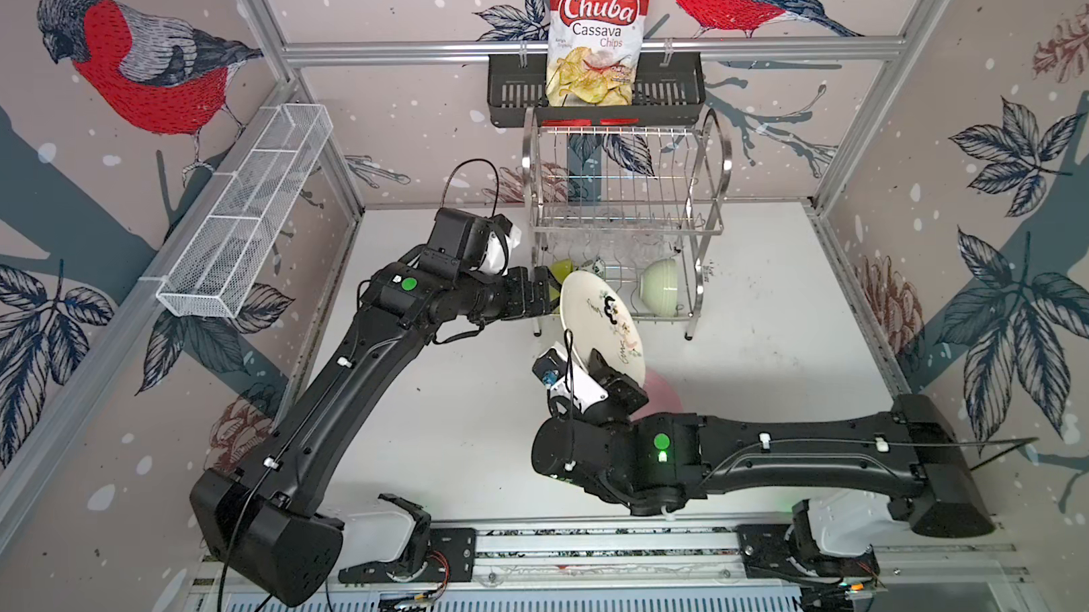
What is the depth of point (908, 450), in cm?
41.7
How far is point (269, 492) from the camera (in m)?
0.390
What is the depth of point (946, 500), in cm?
38.3
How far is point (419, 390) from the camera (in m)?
0.923
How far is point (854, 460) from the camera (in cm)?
42.5
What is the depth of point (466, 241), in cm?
56.6
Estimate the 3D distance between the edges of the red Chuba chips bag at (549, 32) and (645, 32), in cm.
17.1
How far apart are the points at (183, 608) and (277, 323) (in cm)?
45.2
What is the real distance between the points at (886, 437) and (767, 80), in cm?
80.5
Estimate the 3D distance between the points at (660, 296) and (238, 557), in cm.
69.1
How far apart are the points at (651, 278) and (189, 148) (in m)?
0.799
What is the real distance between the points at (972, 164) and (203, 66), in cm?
125.6
